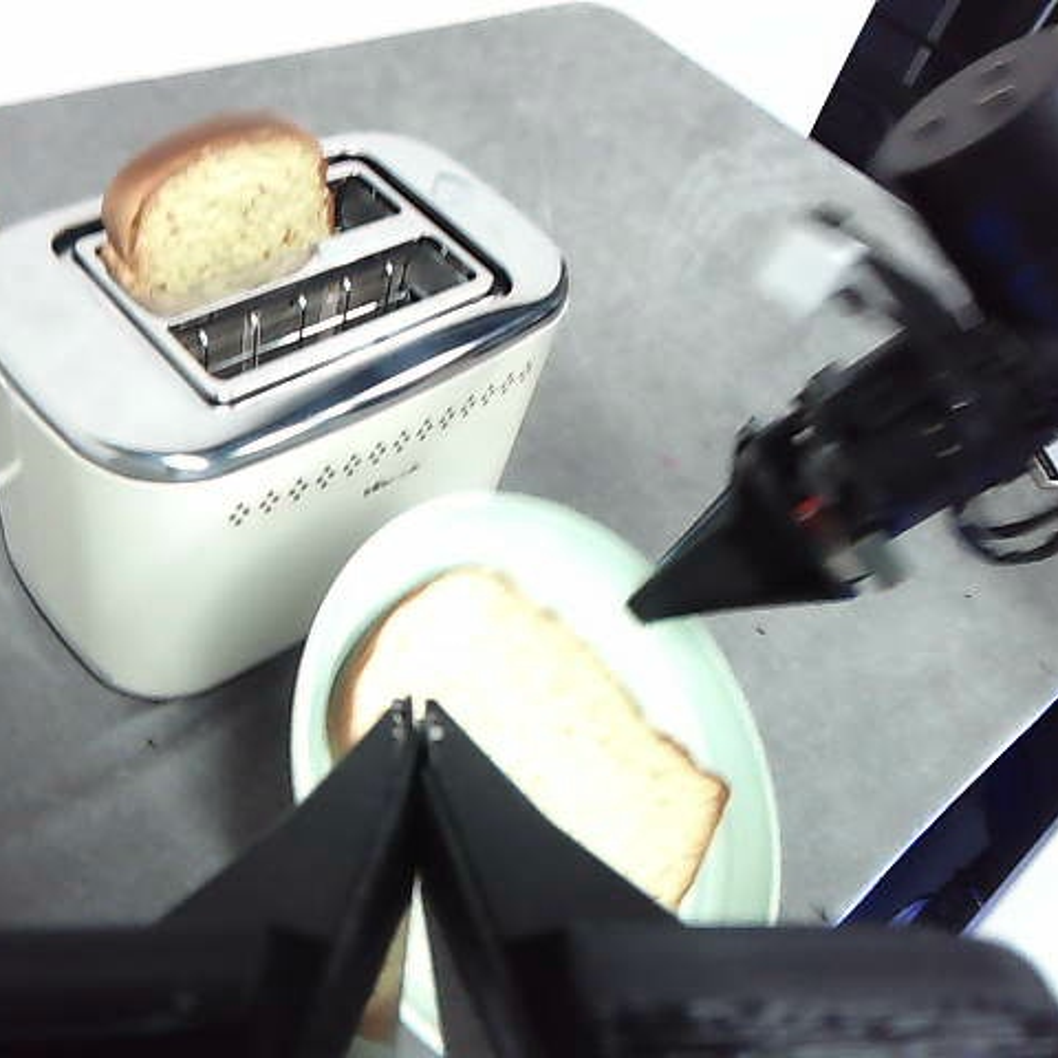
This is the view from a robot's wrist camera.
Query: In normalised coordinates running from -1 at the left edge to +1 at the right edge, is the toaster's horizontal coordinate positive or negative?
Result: negative
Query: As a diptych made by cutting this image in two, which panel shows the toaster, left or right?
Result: left
